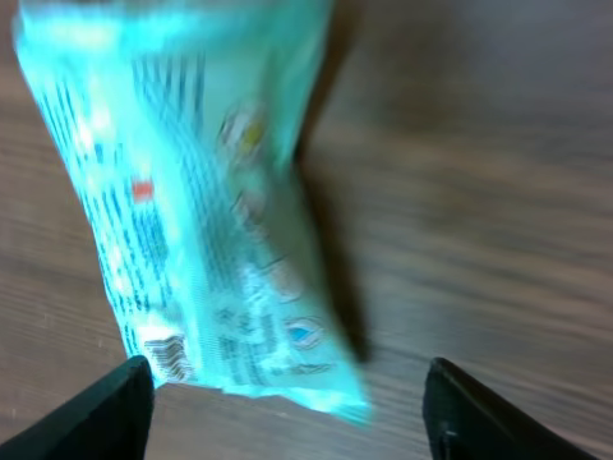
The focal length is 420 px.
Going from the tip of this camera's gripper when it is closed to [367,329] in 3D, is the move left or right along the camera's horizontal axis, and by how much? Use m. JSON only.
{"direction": "right", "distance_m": 0.025}

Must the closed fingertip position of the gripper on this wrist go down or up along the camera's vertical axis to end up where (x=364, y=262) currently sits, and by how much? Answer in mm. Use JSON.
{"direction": "up", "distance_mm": 24}

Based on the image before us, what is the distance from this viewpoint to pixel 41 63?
0.097 m

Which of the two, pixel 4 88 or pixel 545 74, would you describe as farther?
pixel 4 88

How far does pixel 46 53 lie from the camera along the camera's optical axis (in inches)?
3.76

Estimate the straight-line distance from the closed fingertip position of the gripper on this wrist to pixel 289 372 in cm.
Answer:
3.8

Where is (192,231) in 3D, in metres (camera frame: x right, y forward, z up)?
(-0.030, 0.109, -0.001)

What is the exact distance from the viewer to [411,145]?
0.114 meters

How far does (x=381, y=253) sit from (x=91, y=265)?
107 millimetres

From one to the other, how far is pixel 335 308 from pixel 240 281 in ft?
0.123

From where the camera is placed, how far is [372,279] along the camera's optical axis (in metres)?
0.132

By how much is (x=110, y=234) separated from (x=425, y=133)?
0.090 m

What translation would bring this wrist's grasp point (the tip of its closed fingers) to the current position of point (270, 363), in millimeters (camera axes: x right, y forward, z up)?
(-6, 34, -7)

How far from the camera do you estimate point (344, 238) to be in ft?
0.421

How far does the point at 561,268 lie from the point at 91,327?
0.554ft

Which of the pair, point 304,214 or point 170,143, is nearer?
point 170,143

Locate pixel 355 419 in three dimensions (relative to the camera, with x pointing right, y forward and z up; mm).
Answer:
(18, 155, -71)

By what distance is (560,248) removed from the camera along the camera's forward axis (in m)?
0.117

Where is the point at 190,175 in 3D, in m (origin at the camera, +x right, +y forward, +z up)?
(-0.029, 0.103, 0.014)

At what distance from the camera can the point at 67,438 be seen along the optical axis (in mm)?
59

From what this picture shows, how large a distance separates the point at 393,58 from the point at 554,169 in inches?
1.99

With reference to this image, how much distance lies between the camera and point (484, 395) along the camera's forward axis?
0.246 feet

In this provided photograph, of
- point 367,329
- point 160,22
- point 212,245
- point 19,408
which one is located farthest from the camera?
point 19,408

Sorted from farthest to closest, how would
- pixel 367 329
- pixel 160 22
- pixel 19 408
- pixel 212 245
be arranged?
pixel 19 408 > pixel 367 329 > pixel 212 245 > pixel 160 22

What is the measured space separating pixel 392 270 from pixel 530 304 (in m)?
0.041

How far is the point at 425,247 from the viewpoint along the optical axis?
124mm

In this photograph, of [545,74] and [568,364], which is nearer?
[545,74]
